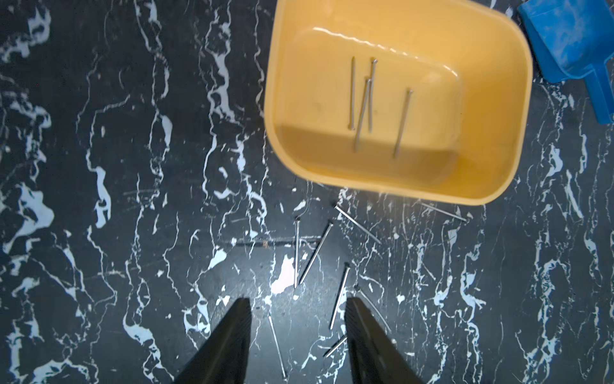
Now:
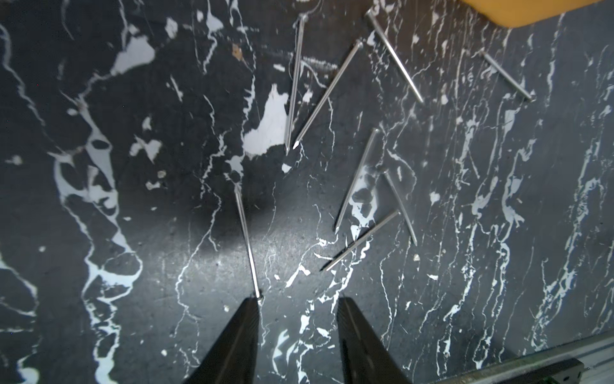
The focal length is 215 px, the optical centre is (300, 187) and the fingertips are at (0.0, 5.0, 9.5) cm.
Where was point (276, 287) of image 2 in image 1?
[295, 369]
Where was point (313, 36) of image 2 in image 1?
[305, 225]
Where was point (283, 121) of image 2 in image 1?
[292, 272]
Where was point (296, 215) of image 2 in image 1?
[304, 323]
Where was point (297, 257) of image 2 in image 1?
[307, 349]
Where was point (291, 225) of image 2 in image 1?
[301, 330]
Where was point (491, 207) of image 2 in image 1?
[451, 298]
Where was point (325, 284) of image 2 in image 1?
[327, 365]
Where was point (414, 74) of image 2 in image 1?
[371, 227]
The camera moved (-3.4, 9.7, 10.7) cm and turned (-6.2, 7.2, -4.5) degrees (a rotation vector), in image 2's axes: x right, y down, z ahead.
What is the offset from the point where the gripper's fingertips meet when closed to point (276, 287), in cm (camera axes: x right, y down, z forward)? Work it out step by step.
Match in image 1: (295, 369)
Lens distortion: small, but non-square pixels can throw off triangulation
Depth: about 15.0 cm
Right of the camera: about -1.7 cm
Down from the camera: about 6.5 cm
Offset = (right, down, depth) - fingertips = (-1.7, 6.5, 15.0) - (0.0, 5.0, 9.5) = (-1.7, 1.5, 5.5) cm
Between the fingers? no
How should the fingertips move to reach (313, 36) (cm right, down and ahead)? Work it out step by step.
Match in image 1: (305, 225)
Lens distortion: small, but non-square pixels can throw off triangulation
Depth: about 12.9 cm
Right of the camera: about 0.8 cm
Down from the camera: about -8.5 cm
Offset = (right, down, depth) - fingertips = (0.8, -8.5, 12.9) - (0.0, 5.0, 9.5) = (0.8, -13.5, 3.4) cm
Between the fingers? no
